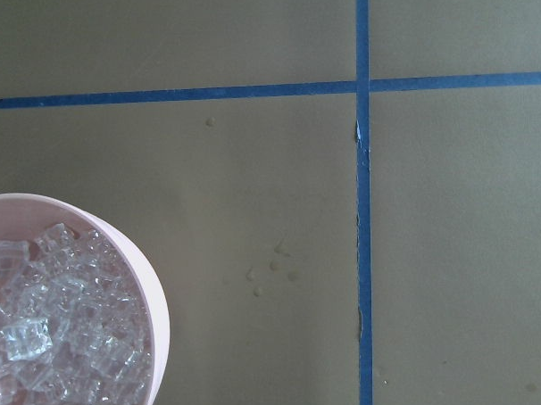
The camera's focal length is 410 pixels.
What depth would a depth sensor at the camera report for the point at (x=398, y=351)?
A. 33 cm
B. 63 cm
A.
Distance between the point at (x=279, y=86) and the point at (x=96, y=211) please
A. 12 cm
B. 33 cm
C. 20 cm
C.
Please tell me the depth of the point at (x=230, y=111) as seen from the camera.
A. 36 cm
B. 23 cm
A.
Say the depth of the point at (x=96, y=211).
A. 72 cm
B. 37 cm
B.
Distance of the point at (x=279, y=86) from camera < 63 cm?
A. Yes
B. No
A.
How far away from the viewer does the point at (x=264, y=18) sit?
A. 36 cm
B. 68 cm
A.
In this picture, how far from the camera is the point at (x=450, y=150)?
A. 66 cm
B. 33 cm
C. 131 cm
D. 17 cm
B.
